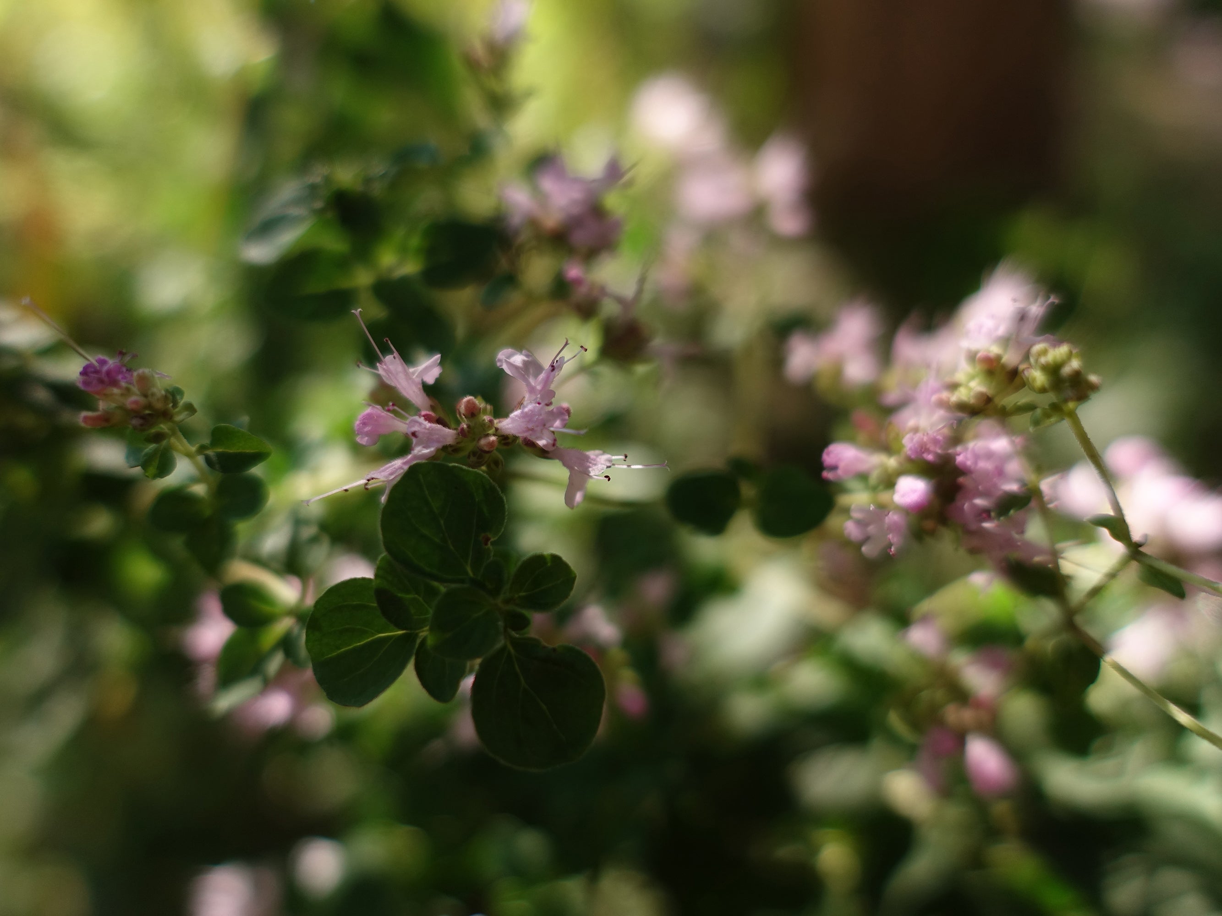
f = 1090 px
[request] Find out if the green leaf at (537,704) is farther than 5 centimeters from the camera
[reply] yes
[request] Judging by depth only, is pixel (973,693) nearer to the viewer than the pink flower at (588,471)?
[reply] no
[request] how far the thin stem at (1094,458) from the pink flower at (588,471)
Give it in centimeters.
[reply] As the crow flies, the thin stem at (1094,458) to the pink flower at (588,471) is 4.4 centimeters.
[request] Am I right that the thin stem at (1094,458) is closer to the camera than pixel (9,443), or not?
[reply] yes
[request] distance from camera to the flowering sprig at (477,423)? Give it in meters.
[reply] Relative to the camera, the flowering sprig at (477,423) sits at a depth of 0.097 meters.
